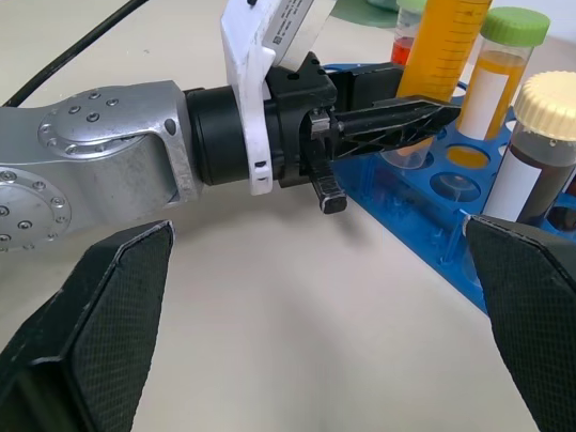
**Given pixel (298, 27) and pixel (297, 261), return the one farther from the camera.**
pixel (297, 261)

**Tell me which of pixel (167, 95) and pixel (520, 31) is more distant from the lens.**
pixel (520, 31)

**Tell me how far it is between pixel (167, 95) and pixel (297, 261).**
about 11.7 cm

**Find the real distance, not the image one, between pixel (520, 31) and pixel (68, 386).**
about 26.4 cm

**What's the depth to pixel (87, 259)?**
about 7.3 cm

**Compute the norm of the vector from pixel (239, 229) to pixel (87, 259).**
about 19.4 cm

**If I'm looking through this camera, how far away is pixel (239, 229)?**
about 26.7 cm

